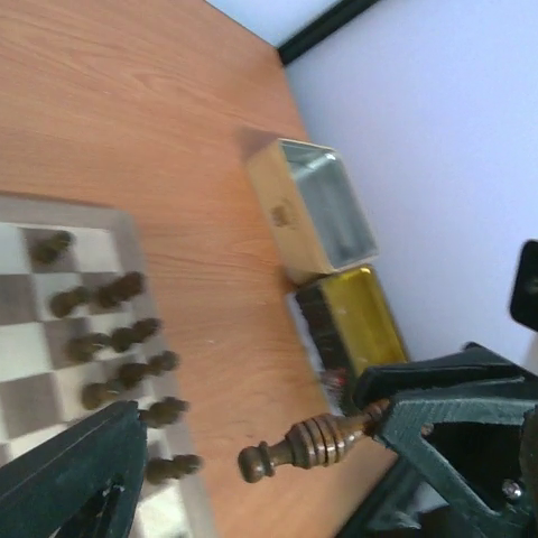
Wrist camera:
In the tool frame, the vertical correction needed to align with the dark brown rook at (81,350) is 0.082 meters down.
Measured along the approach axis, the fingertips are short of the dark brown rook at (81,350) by 0.144 meters.
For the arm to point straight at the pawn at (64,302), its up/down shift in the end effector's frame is 0.056 meters down.
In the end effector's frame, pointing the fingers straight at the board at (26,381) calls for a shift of 0.171 meters left and 0.086 meters down.
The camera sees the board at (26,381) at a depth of 0.241 meters.
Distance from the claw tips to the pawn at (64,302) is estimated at 0.233 meters.
